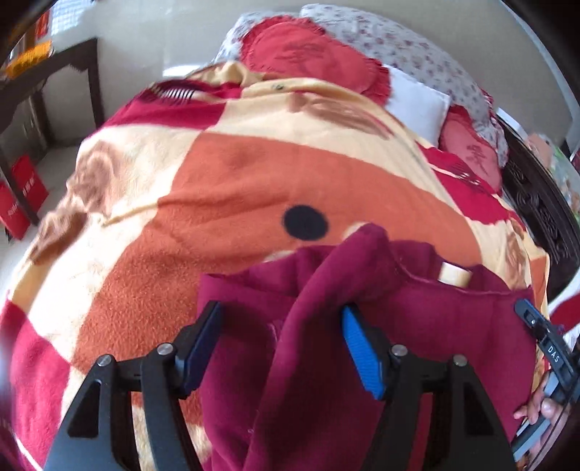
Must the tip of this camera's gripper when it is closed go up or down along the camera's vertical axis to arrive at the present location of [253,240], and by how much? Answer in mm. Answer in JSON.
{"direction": "up", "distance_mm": 40}

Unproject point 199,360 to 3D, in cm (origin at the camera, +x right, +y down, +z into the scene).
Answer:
(-3.3, 4.7, 7.9)

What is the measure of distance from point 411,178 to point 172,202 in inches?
9.54

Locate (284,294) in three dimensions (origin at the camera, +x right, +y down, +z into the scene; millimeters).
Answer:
(2, 28, 132)

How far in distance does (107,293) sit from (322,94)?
0.356 meters

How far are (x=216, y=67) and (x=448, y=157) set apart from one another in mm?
500

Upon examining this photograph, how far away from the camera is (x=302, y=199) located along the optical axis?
17.0cm

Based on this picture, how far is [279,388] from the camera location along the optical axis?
0.091m

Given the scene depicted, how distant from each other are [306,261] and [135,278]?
0.117m

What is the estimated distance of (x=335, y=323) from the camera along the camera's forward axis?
11.2 centimetres

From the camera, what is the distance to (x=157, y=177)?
0.165 metres

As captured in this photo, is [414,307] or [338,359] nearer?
[338,359]

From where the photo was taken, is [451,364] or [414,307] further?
[414,307]

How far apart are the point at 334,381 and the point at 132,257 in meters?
0.150

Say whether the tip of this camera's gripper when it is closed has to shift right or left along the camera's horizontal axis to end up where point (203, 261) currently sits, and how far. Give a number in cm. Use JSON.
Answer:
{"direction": "left", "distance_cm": 5.1}

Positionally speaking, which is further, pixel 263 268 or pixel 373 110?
pixel 373 110

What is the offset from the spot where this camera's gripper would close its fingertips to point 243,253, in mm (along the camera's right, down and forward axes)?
(-25, -31, 22)

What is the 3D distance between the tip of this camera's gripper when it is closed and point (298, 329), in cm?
3.1

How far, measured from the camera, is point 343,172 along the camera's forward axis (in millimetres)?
189

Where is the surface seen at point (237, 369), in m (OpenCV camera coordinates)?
(-0.022, 0.064, 0.103)

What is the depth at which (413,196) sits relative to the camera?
0.638ft

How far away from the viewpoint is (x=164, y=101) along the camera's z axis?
0.242 m

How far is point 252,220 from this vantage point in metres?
0.163

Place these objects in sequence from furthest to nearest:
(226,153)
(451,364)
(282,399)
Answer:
(226,153) → (282,399) → (451,364)

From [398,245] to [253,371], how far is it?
0.138 metres

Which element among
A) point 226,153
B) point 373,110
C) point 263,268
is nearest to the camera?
point 263,268

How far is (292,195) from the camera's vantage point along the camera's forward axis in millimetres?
170
